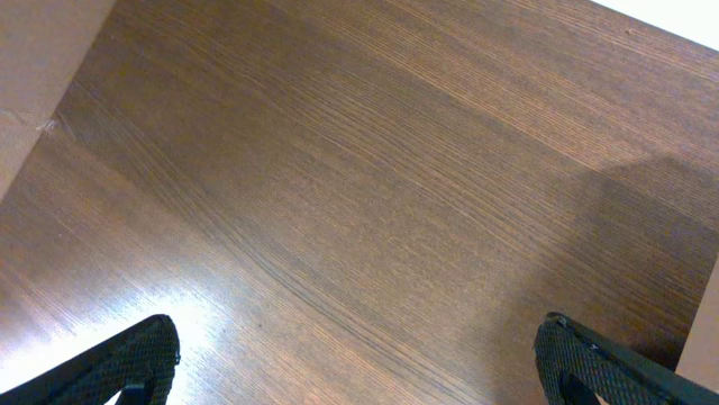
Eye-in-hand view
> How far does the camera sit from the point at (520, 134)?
~366 millimetres
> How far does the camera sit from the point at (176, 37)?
~464 millimetres
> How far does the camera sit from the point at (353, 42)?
~413 millimetres
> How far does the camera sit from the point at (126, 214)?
~453 millimetres
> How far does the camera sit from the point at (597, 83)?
~355 millimetres
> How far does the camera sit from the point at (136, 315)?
~436 millimetres
